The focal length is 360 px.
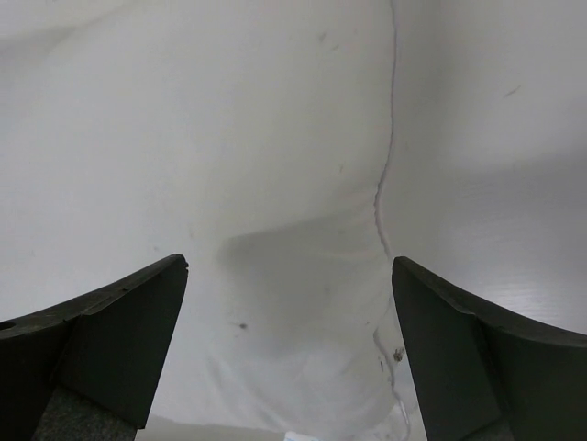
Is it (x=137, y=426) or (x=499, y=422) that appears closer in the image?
(x=499, y=422)

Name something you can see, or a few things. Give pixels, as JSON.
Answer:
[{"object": "soft white pillow", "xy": [275, 165]}]

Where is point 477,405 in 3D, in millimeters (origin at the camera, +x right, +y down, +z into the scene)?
(39, 42, 79)

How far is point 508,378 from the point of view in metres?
0.07

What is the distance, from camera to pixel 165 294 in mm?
130

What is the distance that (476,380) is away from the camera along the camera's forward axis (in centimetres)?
8.0

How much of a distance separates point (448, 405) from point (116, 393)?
0.09m

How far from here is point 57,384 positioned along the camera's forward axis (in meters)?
0.07

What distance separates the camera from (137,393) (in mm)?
108

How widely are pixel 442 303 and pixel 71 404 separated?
3.66 inches

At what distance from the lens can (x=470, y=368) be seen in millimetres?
83

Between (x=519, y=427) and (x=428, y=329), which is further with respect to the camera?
(x=428, y=329)

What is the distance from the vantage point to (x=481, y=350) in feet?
0.26

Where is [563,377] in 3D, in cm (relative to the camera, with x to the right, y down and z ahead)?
(3.9, 2.4, 5.3)

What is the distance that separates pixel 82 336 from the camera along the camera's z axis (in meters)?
0.08

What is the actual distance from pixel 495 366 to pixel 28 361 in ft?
0.29

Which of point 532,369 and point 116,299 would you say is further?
point 116,299
